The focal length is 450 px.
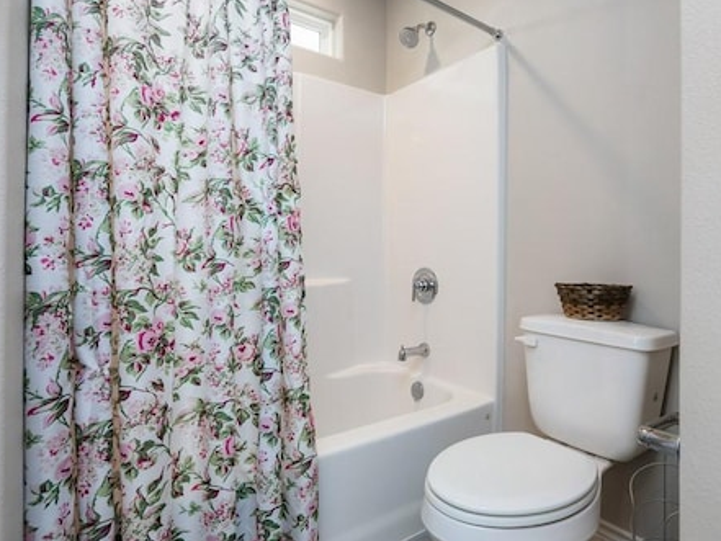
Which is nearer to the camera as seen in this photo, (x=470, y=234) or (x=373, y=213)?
(x=470, y=234)

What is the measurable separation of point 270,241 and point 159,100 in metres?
0.46

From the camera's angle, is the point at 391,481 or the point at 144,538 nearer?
the point at 144,538

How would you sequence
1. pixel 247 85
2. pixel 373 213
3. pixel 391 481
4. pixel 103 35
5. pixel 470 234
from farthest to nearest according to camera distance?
pixel 373 213 > pixel 470 234 > pixel 391 481 > pixel 247 85 > pixel 103 35

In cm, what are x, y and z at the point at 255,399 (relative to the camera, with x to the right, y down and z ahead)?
(-29, 37, 135)

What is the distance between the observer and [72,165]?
3.60 feet

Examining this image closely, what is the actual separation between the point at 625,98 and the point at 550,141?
0.98 feet

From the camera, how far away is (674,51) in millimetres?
1291

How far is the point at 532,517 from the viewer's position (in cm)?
98

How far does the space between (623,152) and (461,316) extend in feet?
3.01

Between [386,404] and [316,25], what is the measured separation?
197 cm

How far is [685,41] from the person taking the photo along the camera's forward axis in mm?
462

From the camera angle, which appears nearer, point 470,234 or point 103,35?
point 103,35

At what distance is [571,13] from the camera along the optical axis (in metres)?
1.59

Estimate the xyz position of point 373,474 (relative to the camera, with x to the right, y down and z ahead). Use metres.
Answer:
(0.05, 0.67, 1.54)

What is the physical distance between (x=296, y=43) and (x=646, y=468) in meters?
2.32

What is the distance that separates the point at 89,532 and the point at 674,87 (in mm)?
1973

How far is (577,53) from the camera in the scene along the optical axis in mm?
1569

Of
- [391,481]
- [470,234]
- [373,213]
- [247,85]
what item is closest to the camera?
[247,85]

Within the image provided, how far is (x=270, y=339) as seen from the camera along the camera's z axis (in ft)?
4.47

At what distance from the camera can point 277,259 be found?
137 cm

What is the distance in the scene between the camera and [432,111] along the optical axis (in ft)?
6.93

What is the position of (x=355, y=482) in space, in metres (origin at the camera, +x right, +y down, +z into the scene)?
(-0.01, 0.69, 1.51)
